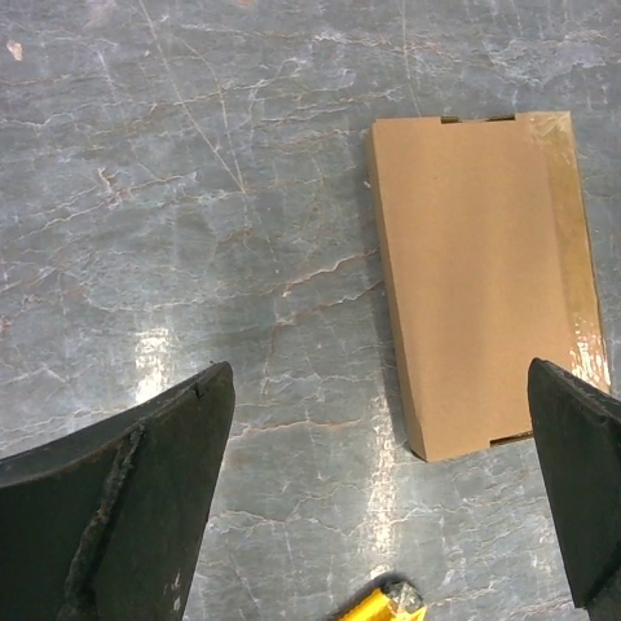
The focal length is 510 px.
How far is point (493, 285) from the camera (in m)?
0.306
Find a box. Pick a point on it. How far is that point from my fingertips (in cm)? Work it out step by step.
Where the fingertips would meet: at (379, 378), depth ≈ 14.9 cm
Box: at (480, 220), depth ≈ 30.6 cm
Ahead = object depth - fingertip depth = 30.6 - 14.9 = 15.7 cm
Right of the fingertips ≈ 5.9 cm
Down from the fingertips ≈ -7.4 cm
Total distance = sqrt(ahead^2 + right^2 + down^2) = sqrt(15.7^2 + 5.9^2 + (-7.4)^2) = 18.3 cm
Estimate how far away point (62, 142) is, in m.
0.273
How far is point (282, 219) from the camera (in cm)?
30.5
